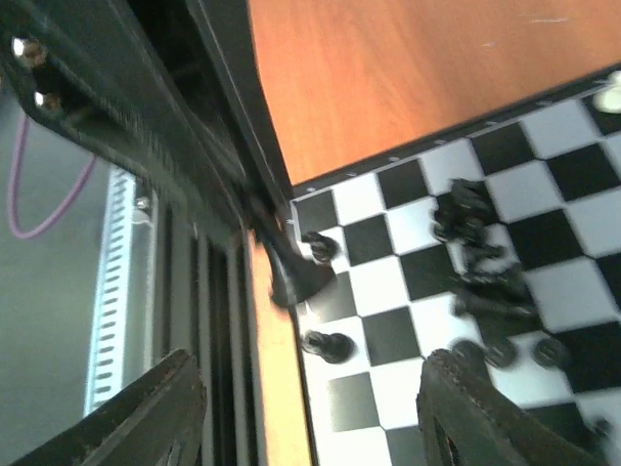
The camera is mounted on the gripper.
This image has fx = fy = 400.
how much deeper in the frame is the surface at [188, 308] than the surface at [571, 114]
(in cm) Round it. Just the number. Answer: 9
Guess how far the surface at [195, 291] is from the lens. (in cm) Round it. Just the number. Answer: 33
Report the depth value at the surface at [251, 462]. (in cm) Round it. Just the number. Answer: 26
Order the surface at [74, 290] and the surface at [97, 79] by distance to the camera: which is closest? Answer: surface at [97, 79]
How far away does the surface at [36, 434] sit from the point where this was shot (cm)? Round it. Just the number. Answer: 35
